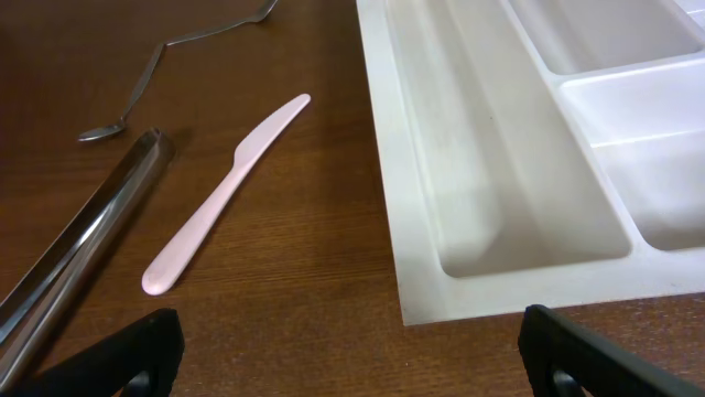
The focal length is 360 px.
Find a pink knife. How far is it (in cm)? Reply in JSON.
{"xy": [170, 263], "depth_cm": 21.8}
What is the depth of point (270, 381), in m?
0.179
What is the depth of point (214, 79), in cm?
31.3
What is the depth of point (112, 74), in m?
0.344
